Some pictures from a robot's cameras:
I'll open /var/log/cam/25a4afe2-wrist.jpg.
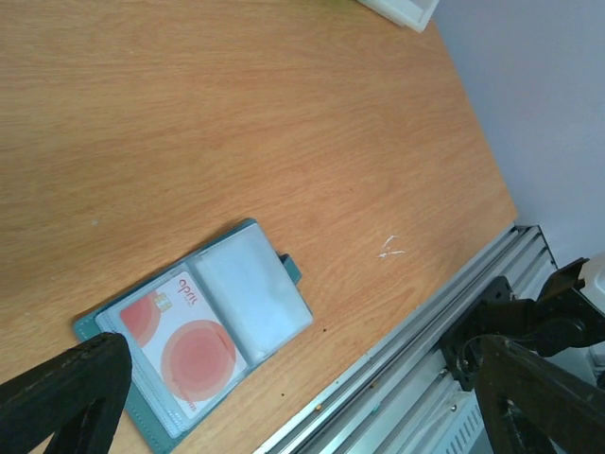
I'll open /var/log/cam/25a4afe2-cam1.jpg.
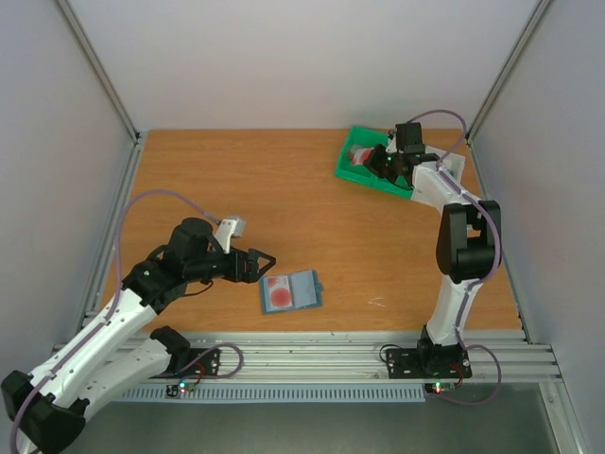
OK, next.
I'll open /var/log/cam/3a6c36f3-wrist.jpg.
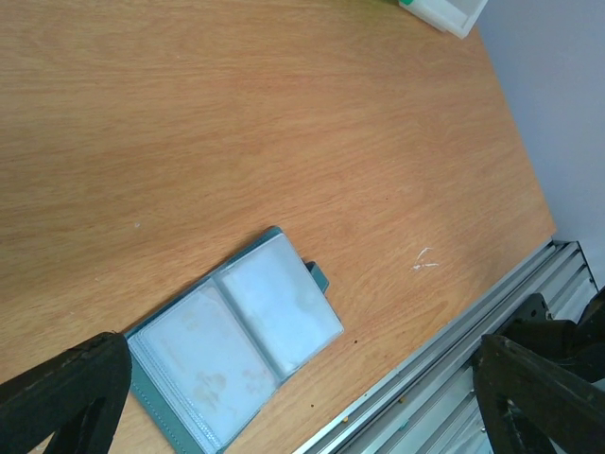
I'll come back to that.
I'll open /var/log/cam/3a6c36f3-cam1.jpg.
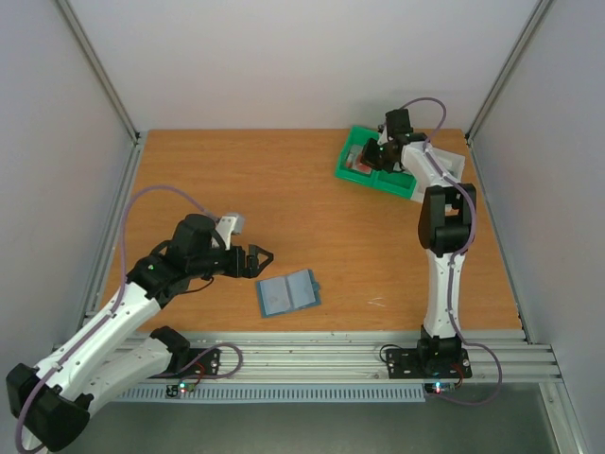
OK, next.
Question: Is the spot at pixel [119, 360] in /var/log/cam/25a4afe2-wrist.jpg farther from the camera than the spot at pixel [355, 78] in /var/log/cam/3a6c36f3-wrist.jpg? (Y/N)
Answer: N

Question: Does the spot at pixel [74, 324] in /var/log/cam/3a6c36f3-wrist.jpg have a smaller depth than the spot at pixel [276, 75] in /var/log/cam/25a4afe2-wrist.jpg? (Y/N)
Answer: Y

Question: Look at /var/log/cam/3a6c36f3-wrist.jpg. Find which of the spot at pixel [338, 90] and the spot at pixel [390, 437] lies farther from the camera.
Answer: the spot at pixel [338, 90]

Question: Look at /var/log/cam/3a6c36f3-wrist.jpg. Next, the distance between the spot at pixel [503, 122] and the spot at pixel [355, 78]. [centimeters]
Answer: about 33.2 cm

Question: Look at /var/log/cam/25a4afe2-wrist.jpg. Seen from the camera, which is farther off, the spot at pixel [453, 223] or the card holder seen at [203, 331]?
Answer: the spot at pixel [453, 223]

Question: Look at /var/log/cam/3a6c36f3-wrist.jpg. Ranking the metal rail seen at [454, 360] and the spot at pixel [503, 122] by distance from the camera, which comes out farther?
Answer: the spot at pixel [503, 122]

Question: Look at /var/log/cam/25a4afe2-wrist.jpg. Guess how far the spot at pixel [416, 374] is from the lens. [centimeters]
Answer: about 39.8 cm

